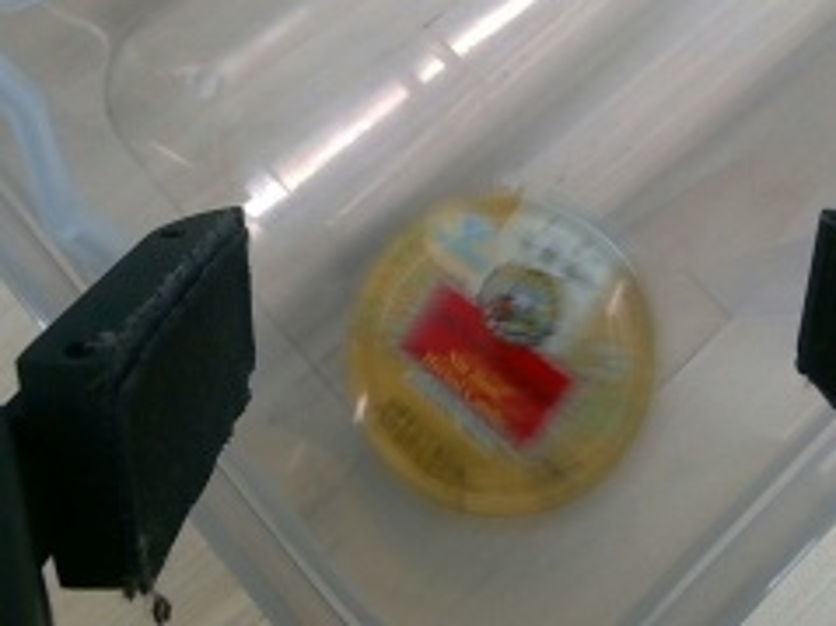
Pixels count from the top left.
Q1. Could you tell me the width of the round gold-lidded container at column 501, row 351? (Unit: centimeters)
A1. 7.2 centimeters

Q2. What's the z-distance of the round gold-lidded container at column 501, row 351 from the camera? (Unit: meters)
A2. 0.177 meters

